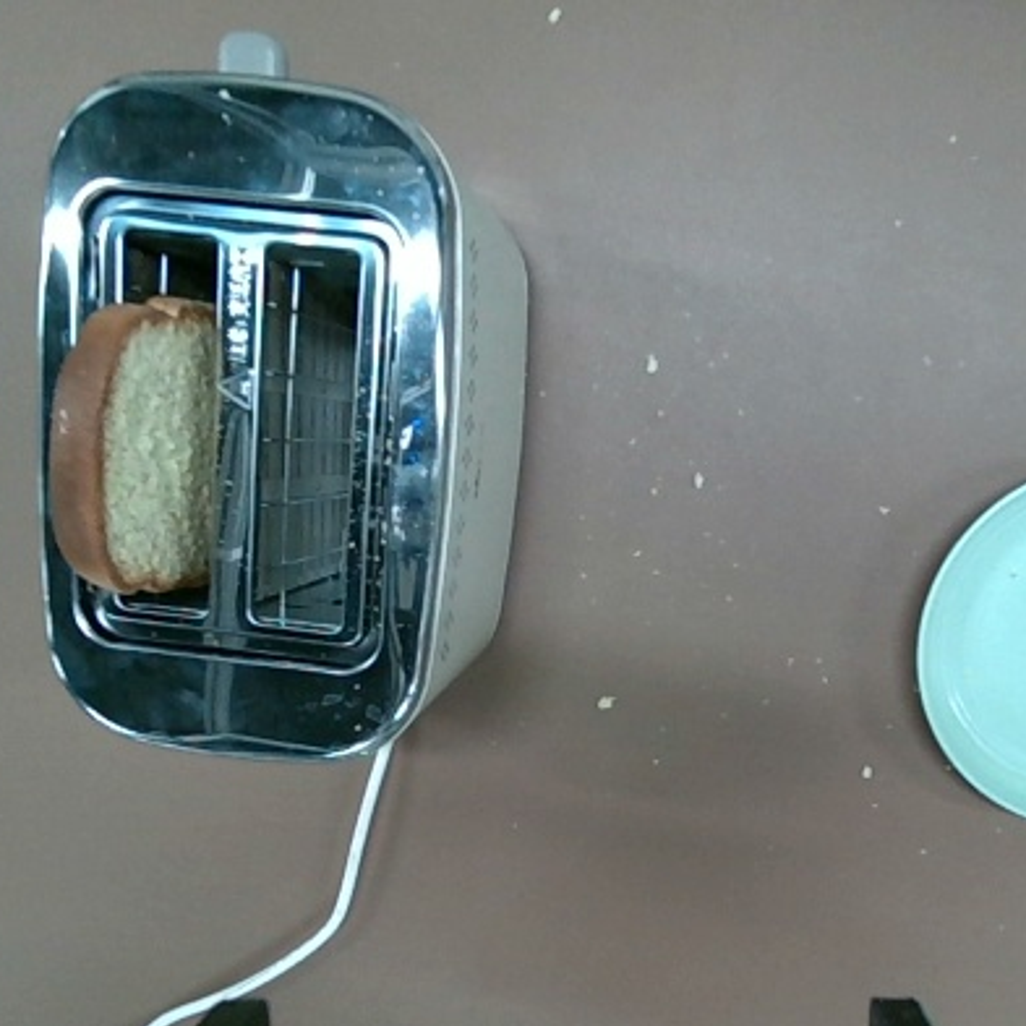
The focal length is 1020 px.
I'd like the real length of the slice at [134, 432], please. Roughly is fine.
10cm.
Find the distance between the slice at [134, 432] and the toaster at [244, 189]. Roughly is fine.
9cm.
